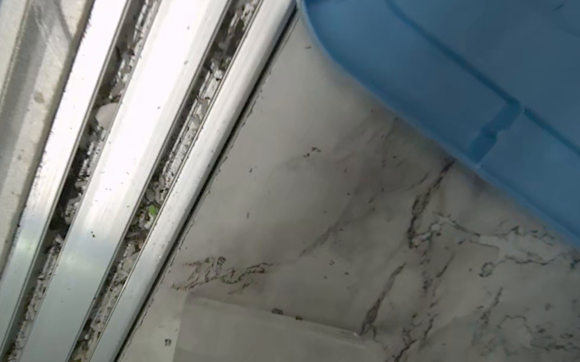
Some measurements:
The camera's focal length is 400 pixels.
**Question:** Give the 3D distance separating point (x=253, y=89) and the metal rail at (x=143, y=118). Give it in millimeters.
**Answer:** 41mm

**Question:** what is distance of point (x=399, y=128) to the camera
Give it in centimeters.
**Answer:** 15cm

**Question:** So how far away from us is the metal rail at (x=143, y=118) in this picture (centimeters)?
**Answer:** 14cm

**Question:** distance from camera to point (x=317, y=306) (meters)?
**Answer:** 0.17m

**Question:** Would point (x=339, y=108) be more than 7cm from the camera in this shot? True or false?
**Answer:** True

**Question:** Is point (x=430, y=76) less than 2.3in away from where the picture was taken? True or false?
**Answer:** False

